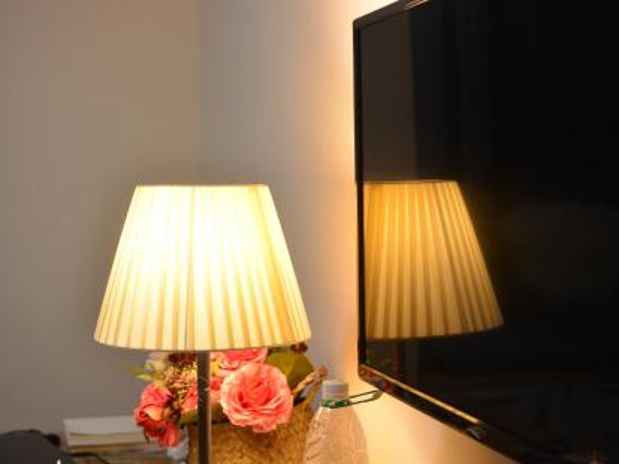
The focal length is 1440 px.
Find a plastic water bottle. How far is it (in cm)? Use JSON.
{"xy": [335, 451], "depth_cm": 199.9}
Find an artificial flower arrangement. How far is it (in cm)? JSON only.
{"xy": [231, 389], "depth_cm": 202.9}
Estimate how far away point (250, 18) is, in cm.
296.4
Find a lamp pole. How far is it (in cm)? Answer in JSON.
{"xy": [204, 422], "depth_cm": 193.1}
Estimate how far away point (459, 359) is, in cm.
181.0
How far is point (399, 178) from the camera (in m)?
1.972
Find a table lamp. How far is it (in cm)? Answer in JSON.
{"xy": [201, 283], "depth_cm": 186.6}
